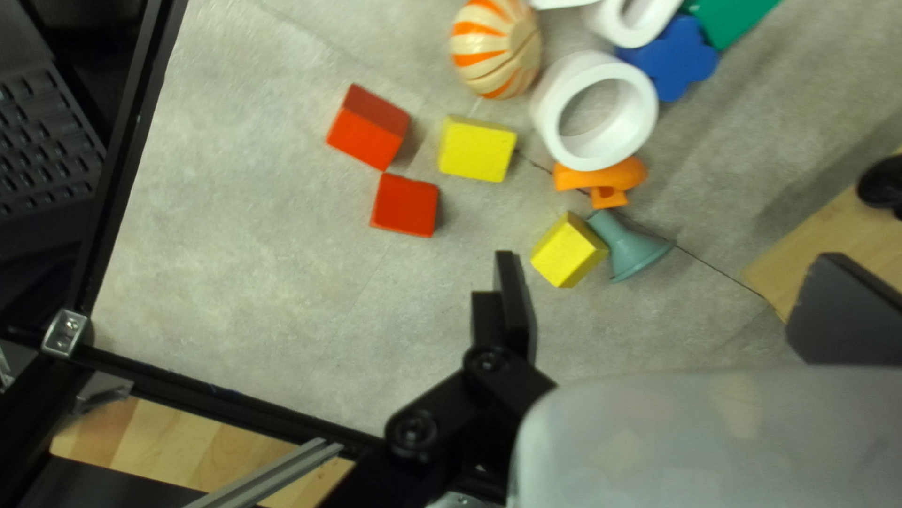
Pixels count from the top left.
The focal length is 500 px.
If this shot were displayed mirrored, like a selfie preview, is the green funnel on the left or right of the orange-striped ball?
left
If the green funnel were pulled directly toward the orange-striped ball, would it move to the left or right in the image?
left
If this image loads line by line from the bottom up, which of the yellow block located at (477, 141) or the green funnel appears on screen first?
the green funnel
